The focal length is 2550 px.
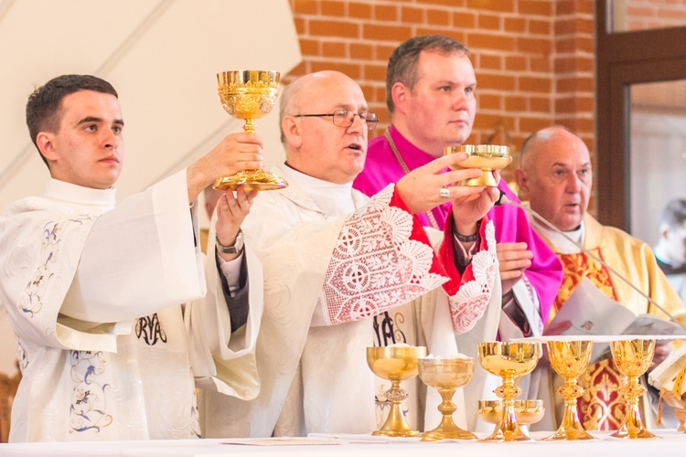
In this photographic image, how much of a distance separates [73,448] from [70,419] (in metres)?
1.48

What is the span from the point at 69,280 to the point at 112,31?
4.28 meters

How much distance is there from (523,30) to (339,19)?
5.12ft

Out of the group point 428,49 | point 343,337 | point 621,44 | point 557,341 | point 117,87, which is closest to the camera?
point 557,341

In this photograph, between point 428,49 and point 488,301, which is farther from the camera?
point 428,49

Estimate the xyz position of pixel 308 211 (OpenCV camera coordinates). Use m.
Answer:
(-0.10, -0.05, 7.77)

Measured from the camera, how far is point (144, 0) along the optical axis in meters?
11.1

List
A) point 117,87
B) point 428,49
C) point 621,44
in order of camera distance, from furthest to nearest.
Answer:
point 621,44
point 117,87
point 428,49

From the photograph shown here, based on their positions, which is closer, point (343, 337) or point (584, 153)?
point (343, 337)

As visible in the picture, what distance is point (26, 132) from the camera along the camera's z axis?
10.1 meters

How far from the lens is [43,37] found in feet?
33.9

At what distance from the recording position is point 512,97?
46.4ft

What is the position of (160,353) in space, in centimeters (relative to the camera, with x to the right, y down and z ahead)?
(-52, 36, 730)

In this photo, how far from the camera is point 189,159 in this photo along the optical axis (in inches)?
440

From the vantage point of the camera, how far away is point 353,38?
1316cm

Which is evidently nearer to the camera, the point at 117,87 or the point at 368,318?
the point at 368,318

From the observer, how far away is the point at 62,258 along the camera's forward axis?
6735 mm

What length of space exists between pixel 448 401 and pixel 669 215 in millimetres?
8616

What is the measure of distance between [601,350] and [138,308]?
3260 mm

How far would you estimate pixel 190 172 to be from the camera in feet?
21.2

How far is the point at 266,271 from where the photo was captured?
733 cm

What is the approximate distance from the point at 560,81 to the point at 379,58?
1647 millimetres

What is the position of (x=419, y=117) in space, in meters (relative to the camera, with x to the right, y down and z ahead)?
(0.26, -0.38, 8.77)
